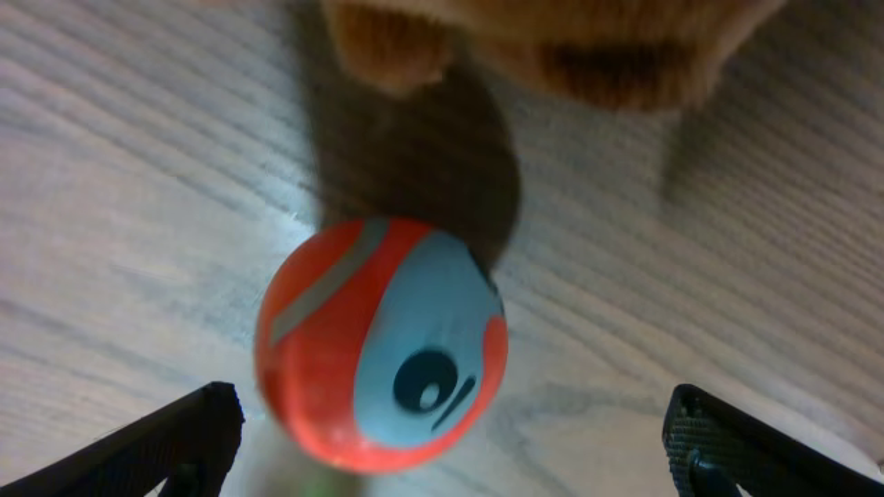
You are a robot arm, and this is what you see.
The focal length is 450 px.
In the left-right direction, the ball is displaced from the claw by 1 centimeter left.
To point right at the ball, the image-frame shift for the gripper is up.
